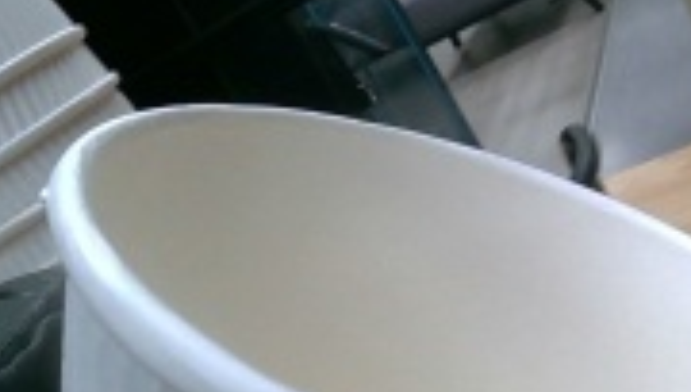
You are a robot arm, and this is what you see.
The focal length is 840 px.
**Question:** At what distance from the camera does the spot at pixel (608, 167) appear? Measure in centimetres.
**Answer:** 204.2 cm

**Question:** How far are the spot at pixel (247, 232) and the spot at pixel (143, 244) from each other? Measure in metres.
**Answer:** 0.018 m

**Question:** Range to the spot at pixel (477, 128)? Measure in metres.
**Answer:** 2.842 m

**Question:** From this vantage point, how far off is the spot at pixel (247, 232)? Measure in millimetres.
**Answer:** 108 mm

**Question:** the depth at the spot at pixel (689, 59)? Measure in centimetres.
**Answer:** 233.2 cm

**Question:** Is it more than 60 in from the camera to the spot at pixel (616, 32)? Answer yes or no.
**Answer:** yes

